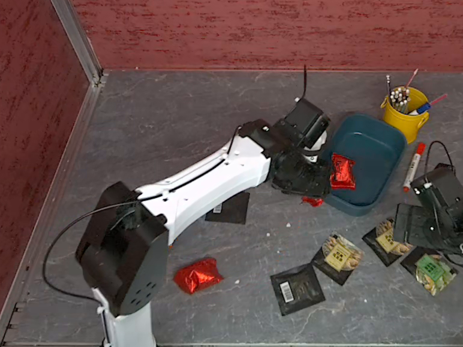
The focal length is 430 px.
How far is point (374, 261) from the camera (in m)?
0.897
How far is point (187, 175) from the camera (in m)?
0.532
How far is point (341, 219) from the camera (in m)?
0.953
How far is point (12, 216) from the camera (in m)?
0.888
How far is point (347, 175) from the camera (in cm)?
98.4
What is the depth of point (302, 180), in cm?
72.9
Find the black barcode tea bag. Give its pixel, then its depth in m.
(296, 288), 0.858 m
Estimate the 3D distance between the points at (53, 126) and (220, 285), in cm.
57.6
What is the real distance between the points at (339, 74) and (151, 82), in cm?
53.0
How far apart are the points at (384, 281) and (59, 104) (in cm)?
87.6
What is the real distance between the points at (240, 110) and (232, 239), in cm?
36.1
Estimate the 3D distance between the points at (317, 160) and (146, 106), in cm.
58.1
